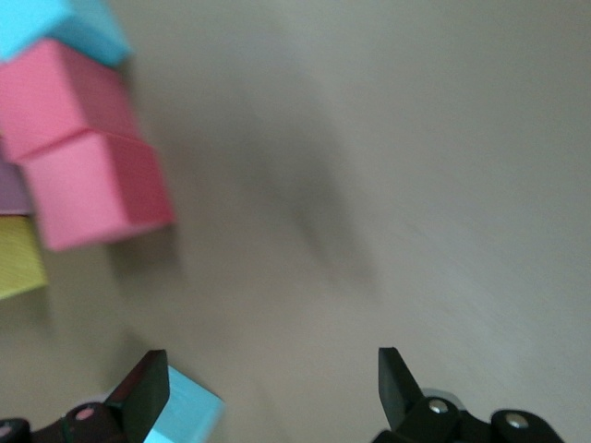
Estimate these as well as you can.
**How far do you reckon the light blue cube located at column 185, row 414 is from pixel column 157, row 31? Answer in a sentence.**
They're about 0.279 meters apart.

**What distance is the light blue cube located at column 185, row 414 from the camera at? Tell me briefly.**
About 0.240 meters from the camera.

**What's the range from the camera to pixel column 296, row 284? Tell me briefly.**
Maybe 0.259 meters.

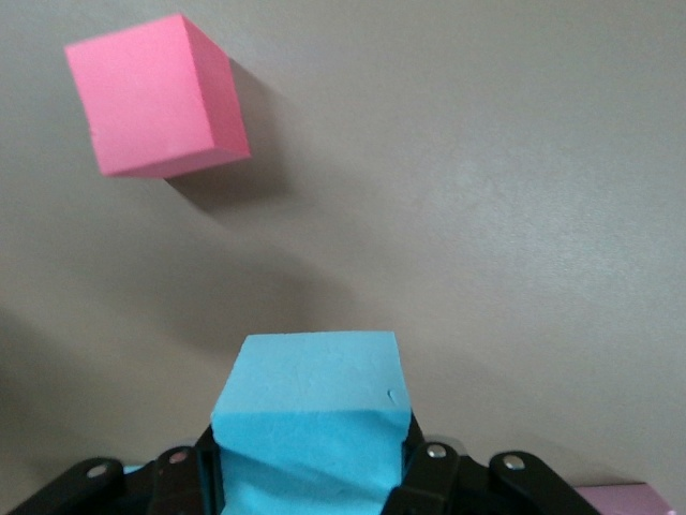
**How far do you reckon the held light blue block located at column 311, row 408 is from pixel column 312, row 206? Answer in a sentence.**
They're about 0.150 meters apart.

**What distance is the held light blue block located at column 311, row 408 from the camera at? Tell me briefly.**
About 0.121 meters from the camera.

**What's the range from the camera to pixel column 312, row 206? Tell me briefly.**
Maybe 0.251 meters.

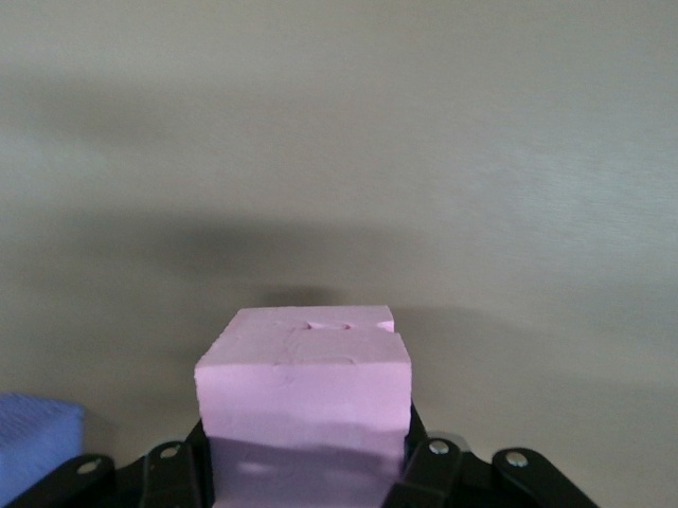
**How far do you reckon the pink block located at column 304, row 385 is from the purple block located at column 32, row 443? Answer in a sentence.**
They're about 0.244 meters apart.

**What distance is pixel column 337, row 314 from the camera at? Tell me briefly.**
About 0.156 meters from the camera.

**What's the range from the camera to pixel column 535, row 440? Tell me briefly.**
Maybe 0.235 meters.

